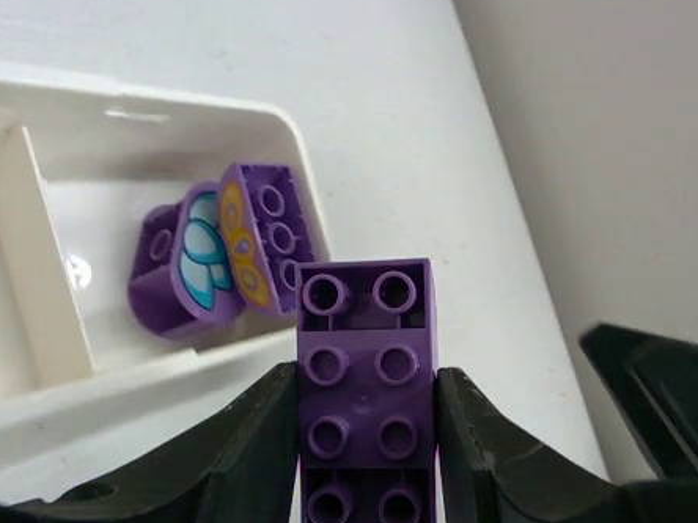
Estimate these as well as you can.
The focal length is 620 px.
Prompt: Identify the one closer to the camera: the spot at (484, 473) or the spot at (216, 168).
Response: The spot at (484, 473)

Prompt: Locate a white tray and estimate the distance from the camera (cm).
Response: (85, 99), 20.6 centimetres

